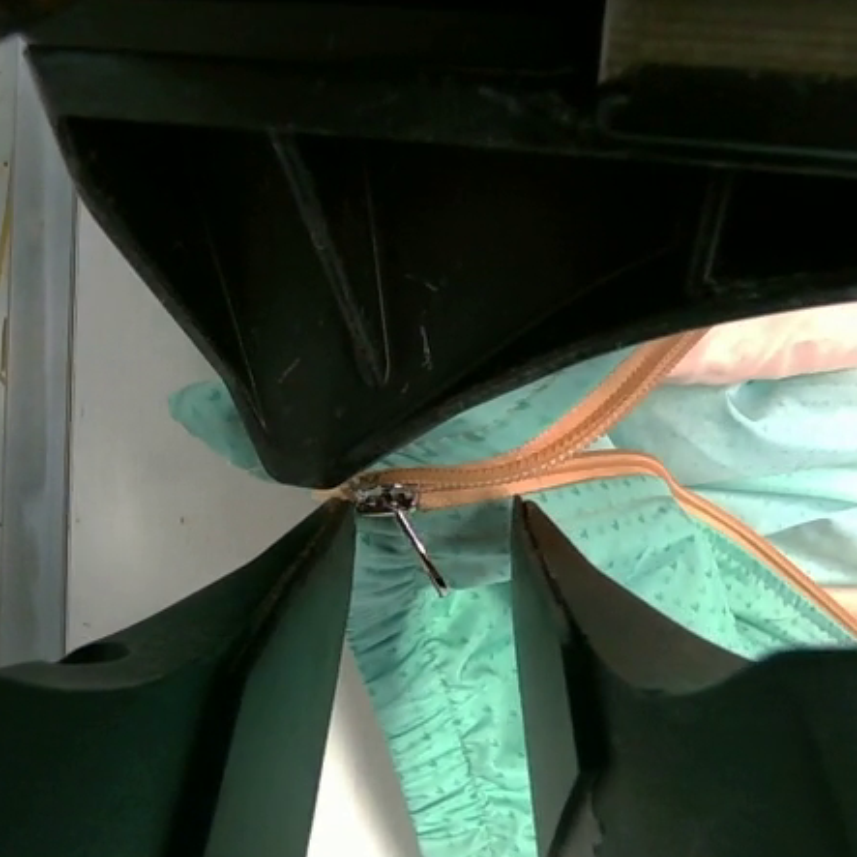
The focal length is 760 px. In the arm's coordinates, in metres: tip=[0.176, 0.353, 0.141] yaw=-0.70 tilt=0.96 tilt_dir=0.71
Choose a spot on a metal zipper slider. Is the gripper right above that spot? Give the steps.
Metal zipper slider: pixel (387, 502)
Going straight down, the gripper lands at: (430, 517)
Error right in the image: about -0.009 m
Error up in the image: about 0.003 m
Image right, in the arm's axes = (cos(yaw), sin(yaw)) = (cos(-0.70), sin(-0.70)) = (0.765, -0.644)
Image up, in the arm's axes = (-sin(yaw), cos(yaw)) = (0.644, 0.765)
Move = error right * image right + error up * image up = -0.009 * (0.765, -0.644) + 0.003 * (0.644, 0.765) = (-0.005, 0.008) m
Goal = tip + move = (0.176, 0.353) + (-0.005, 0.008) = (0.171, 0.361) m
Length of the move = sqrt((-0.005)^2 + 0.008^2) = 0.009 m
Lined up (within 0.02 m)? 0.009 < 0.02, so yes
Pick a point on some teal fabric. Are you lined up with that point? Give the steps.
Teal fabric: pixel (482, 730)
Going straight down, the gripper lands at: (430, 517)
Error right in the image: about 0.027 m
Error up in the image: about -0.063 m
Image right, in the arm's axes = (cos(yaw), sin(yaw)) = (cos(-0.70), sin(-0.70)) = (0.765, -0.644)
Image up, in the arm's axes = (-sin(yaw), cos(yaw)) = (0.644, 0.765)
Move = error right * image right + error up * image up = 0.027 * (0.765, -0.644) + (-0.063) * (0.644, 0.765) = (-0.020, -0.066) m
Goal = tip + move = (0.176, 0.353) + (-0.020, -0.066) = (0.156, 0.287) m
Length of the move = sqrt((-0.020)^2 + (-0.066)^2) = 0.069 m
Lined up (within 0.02 m)? 0.069 >= 0.02, so no
